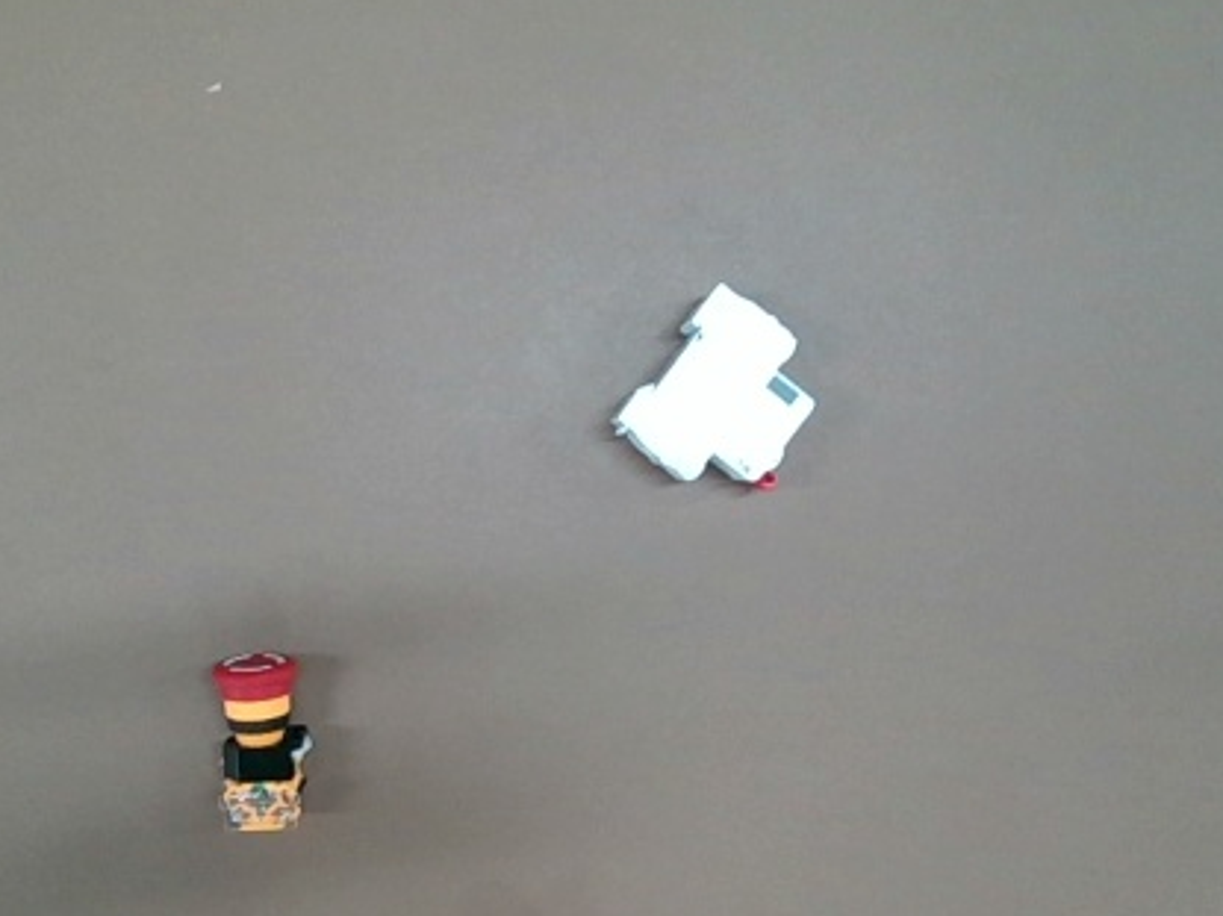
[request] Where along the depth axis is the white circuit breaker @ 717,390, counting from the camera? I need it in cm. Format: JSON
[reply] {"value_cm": 49.3}
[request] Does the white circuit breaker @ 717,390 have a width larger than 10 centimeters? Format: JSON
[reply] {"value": false}
